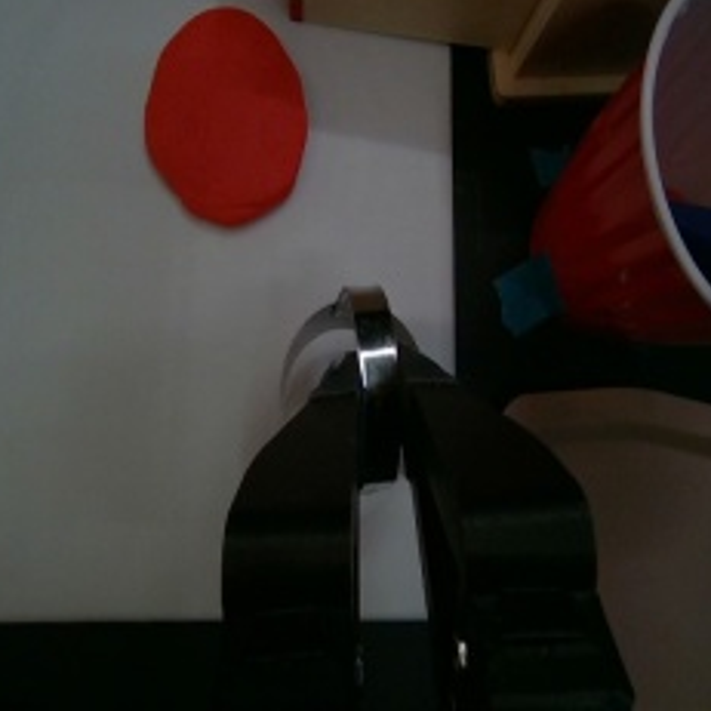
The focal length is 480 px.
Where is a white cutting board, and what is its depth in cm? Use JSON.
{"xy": [115, 355], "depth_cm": 21.9}
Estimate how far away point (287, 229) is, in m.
0.235
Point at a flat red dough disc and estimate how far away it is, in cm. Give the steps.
Location: (226, 115)
Endpoints: (146, 116), (306, 116)
Size in the image = 306 - 146 = 160 px
Physical size: about 7.6 cm
Distance from the camera = focal length * physical size / size in the image = 480 * 7.6 / 160 = 22.8 cm
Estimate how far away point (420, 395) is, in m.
0.109
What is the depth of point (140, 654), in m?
0.203
